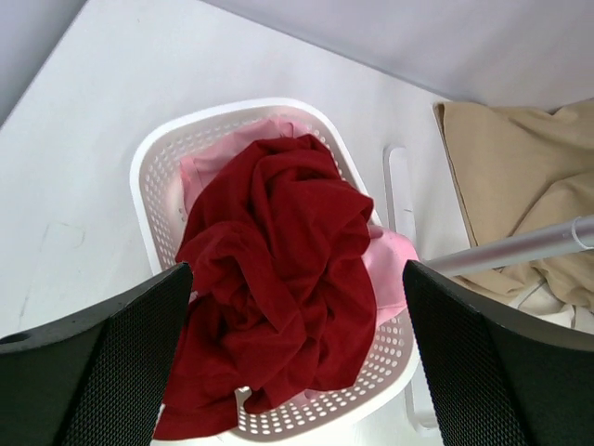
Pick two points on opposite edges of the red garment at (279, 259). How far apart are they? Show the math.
Physical span ≈ 28.0 cm
Edges: (261, 412), (294, 139)
Span in pixels = √((294 - 261)² + (412 - 139)²) = 275 px
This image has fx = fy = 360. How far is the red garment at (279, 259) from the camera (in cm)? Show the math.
Distance = focal length × physical span / span in pixels = 360 × 28.0 / 275 = 36.7 cm
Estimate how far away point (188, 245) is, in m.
0.353
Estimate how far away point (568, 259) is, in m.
0.508
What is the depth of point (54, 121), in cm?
45.5
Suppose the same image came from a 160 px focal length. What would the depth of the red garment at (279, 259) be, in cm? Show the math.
Distance = focal length × physical span / span in pixels = 160 × 28.0 / 275 = 16.3 cm
